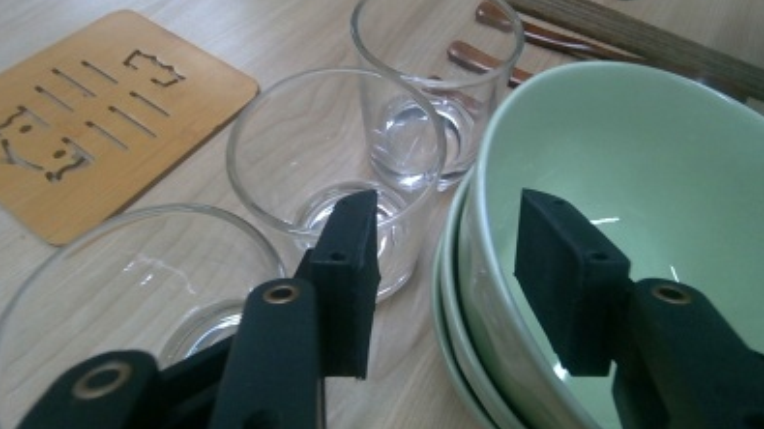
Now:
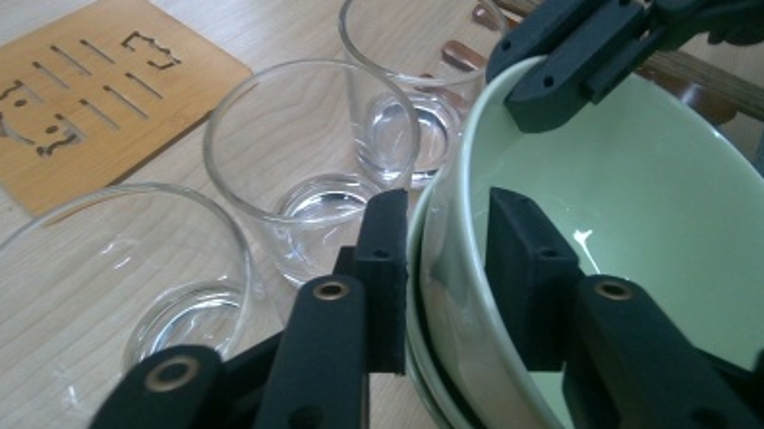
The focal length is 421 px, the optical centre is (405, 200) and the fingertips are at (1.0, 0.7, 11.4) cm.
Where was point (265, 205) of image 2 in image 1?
[286, 216]
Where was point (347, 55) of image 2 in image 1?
[358, 61]
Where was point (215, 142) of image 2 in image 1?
[237, 151]
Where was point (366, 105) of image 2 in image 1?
[378, 111]
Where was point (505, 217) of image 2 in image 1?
[545, 220]
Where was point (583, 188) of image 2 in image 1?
[616, 185]
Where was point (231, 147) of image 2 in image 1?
[245, 160]
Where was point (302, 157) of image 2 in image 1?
[317, 166]
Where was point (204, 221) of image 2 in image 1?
[226, 233]
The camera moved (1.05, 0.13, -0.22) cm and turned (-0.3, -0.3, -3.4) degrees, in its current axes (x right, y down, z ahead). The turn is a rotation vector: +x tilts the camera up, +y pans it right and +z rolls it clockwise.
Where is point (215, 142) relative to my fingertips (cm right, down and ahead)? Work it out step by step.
Match in image 1: (237, 151)
Lens distortion: small
With the camera's turn undone = (237, 151) rotated by (0.3, 0.3, 3.4) degrees = (243, 139)
Parallax in x = 243 − 215 = 28 px
Pixels from centre = 243 − 405 = -162 px
Depth = (focal length × move right − pixels from centre × move ahead) ÷ parallax = (421 × 1.05 − (-162) × (-0.22)) ÷ 28 = (442.05 − 35.64) ÷ 28 = 406.41 ÷ 28 = 14.5 cm
Right of the camera = (x − centre x) × depth ÷ focal length = (215 − 405) × 14.5 ÷ 421 = -6.5 cm
Down from the camera = (y − centre y) × depth ÷ focal length = (142 − 200) × 14.5 ÷ 421 = -2.0 cm
From the fingertips = (right, down, depth) − fingertips = (-6.5, -2.0, 14.5) − (1.0, 0.7, 11.4) = (-7.5, -2.7, 3.1) cm
Is that point where the fingertips would close? no
